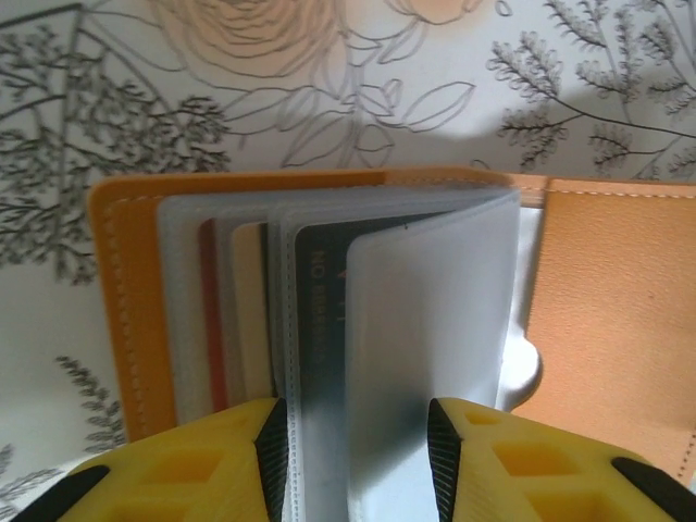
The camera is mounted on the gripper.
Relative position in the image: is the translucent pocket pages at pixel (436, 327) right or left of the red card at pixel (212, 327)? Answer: right
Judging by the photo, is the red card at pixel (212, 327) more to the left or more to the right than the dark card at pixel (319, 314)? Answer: left
